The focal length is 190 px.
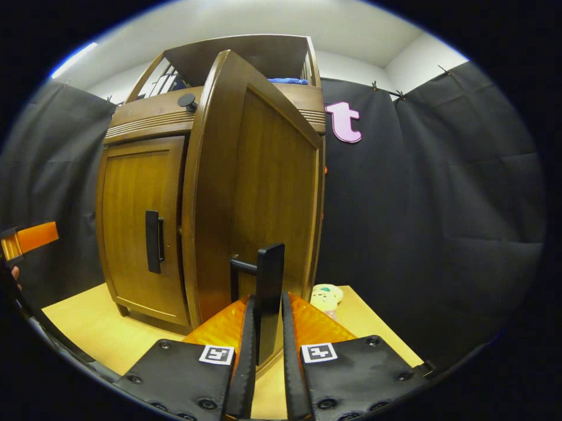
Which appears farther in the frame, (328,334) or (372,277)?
(372,277)

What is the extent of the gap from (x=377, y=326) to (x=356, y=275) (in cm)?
42.8

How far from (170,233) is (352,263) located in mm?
848

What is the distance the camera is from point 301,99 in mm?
341

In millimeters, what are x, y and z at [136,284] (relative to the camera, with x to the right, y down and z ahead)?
(-368, 216, 339)

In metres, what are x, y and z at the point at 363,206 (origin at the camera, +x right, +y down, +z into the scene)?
(0.420, -0.024, 0.884)

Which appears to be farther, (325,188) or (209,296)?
(325,188)

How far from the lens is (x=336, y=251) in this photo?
2.925 feet

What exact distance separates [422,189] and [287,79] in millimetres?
855

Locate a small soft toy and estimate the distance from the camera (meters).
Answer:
[325, 297], 0.608 meters

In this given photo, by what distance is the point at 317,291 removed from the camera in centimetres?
65.3

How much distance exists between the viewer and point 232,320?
0.092 meters

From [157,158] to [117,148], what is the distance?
0.496ft

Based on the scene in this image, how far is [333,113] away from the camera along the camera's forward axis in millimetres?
886

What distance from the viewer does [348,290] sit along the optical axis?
2.718 feet

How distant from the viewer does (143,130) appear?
0.314 m

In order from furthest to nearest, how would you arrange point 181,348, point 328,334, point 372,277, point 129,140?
point 372,277, point 129,140, point 328,334, point 181,348

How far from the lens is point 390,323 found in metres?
0.725
